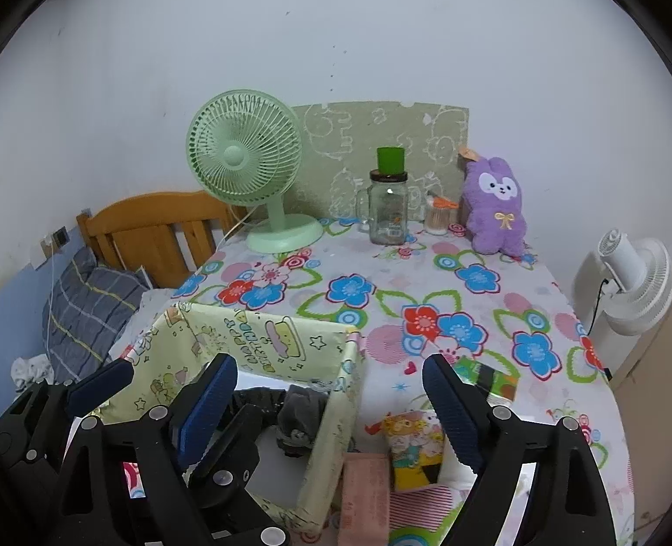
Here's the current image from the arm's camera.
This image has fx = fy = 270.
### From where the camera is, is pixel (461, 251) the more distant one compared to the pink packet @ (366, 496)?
yes

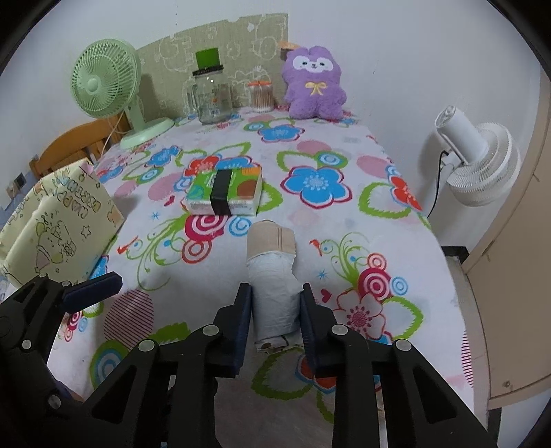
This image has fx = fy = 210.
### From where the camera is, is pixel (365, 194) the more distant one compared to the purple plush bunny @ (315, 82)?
no

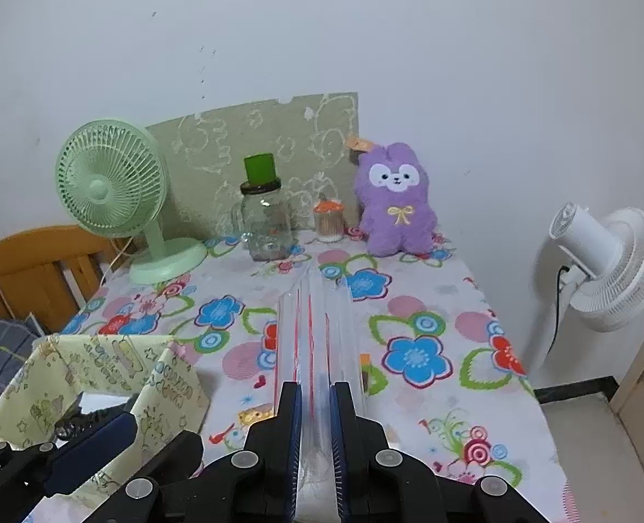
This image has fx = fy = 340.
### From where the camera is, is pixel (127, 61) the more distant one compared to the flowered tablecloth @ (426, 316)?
yes

